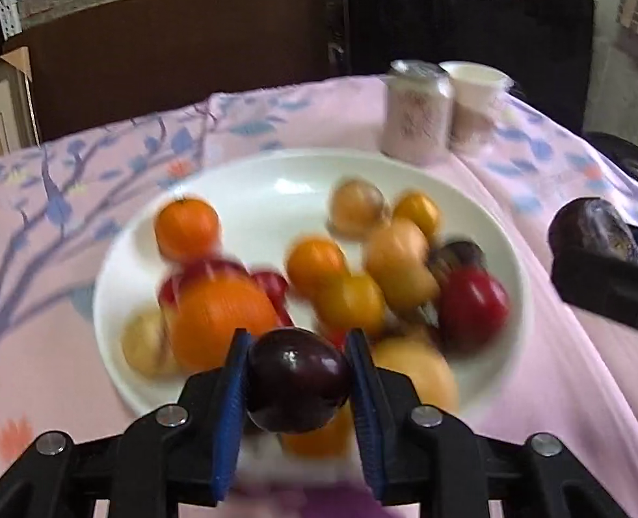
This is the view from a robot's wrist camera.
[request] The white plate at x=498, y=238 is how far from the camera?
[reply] ~24.5 cm.
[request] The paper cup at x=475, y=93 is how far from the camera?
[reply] ~34.4 cm.
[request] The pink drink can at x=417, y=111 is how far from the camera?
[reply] ~33.8 cm.
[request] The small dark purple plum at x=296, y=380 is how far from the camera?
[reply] ~10.2 cm.
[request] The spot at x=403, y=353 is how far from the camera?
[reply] ~15.8 cm.
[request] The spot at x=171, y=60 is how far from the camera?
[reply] ~90.0 cm.
